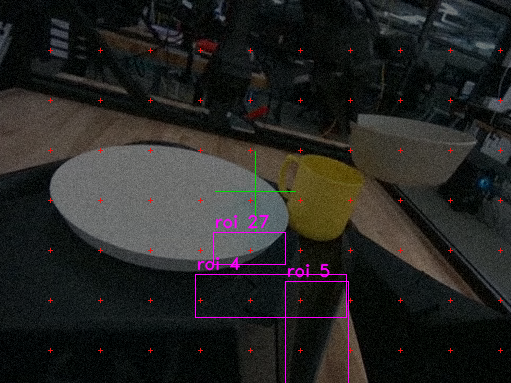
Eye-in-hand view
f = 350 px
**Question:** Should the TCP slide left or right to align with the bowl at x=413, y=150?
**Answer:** right

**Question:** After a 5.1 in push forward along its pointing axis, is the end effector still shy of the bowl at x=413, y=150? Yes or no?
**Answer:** yes

